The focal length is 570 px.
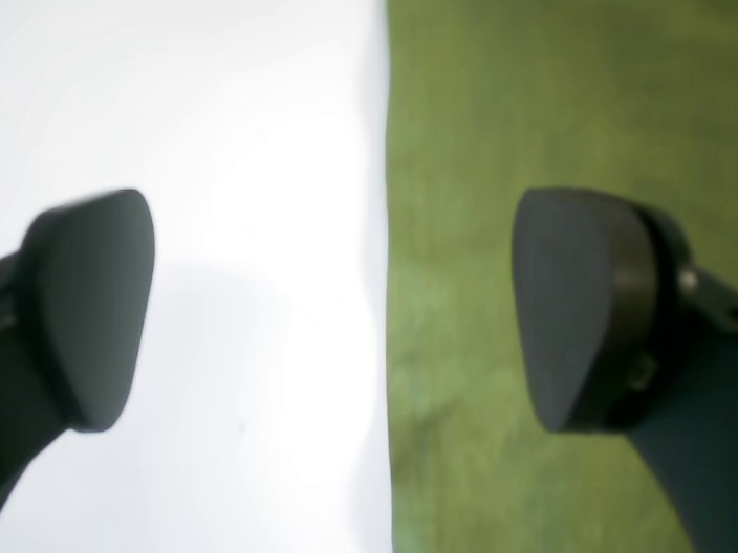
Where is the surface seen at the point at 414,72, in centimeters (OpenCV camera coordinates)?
(1.6, -7.4, 20.5)

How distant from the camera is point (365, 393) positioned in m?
0.194

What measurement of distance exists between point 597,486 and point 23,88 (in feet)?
0.825

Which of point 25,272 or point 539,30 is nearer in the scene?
point 25,272

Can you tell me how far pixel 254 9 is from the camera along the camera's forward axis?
0.692 feet

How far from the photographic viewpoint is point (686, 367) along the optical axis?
0.073 m

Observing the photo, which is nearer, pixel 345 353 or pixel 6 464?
pixel 6 464

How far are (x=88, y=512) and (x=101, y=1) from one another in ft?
0.622

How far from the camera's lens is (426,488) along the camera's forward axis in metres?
0.190

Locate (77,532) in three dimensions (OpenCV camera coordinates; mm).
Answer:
(-100, 88, 193)

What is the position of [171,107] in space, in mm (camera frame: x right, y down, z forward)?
(-74, -63, 208)

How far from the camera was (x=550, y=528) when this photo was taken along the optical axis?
188 mm

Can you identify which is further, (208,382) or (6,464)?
(208,382)

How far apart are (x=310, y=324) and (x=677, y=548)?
13.8cm

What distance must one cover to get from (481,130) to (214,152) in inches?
3.81

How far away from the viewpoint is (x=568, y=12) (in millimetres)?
204

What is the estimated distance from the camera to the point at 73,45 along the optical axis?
213mm

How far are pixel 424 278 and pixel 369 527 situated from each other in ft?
0.278

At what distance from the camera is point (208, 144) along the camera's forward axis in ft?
0.676

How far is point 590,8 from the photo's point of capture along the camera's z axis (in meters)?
0.204

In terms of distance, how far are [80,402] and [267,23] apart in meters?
0.174
